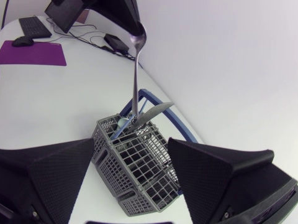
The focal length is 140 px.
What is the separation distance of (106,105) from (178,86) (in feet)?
1.56

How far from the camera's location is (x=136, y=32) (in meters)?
0.16

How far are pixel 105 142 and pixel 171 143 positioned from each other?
0.640ft

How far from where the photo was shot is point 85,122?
0.39m

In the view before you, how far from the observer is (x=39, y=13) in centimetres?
107.1

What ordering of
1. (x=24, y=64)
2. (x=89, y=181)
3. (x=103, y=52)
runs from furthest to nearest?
(x=103, y=52) > (x=24, y=64) > (x=89, y=181)

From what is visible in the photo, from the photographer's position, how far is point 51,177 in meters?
0.05

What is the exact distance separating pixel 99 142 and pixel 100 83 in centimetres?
36.0

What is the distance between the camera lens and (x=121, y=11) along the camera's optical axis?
131 millimetres

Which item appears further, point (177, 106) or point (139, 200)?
point (177, 106)

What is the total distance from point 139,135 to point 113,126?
0.06 metres

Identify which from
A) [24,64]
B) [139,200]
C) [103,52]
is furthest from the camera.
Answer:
[103,52]

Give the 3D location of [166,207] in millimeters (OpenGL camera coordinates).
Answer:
(37, -174, -215)

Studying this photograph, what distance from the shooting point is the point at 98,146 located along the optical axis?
29.1 cm

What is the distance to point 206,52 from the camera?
67.4cm

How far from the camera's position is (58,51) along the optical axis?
0.56 m

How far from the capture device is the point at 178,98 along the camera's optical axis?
2.705ft

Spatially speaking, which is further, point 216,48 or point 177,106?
point 177,106

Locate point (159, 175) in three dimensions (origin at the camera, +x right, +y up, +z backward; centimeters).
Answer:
(2.3, -12.6, -26.4)

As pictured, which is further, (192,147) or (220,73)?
(220,73)

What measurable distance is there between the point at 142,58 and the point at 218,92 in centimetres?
59.8

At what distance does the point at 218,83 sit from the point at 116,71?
552mm

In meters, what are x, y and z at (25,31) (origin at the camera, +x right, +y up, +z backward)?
(-0.703, 0.467, -0.478)
